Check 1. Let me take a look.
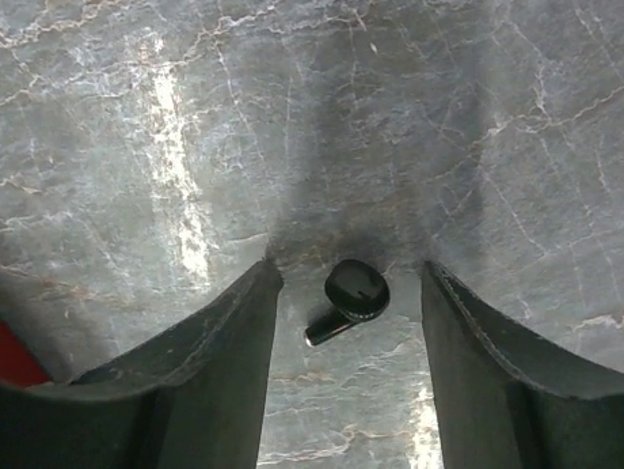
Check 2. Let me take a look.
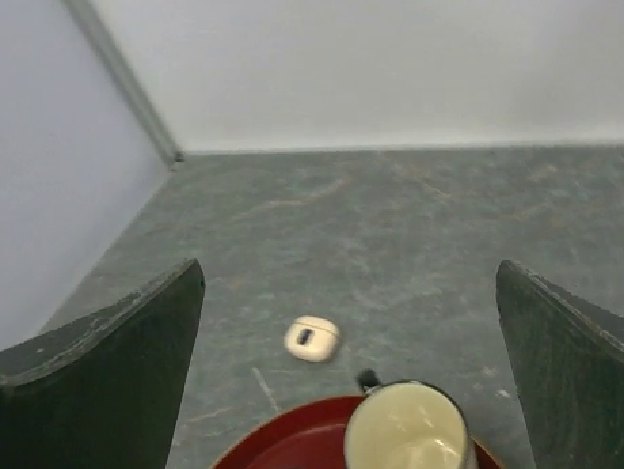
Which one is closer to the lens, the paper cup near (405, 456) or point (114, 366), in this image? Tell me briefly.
Point (114, 366), I think.
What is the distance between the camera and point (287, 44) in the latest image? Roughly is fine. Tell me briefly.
Its depth is about 0.75 metres.
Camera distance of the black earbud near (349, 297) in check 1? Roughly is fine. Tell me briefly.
Looks like 0.15 metres.
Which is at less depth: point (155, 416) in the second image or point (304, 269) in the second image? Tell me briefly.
I'd say point (155, 416) in the second image.
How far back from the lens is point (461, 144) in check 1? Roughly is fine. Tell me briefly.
Estimated at 0.14 metres.
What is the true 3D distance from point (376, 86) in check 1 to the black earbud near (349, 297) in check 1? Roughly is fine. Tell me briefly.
Around 0.06 metres.
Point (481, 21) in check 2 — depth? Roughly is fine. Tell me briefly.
Depth: 0.61 metres.
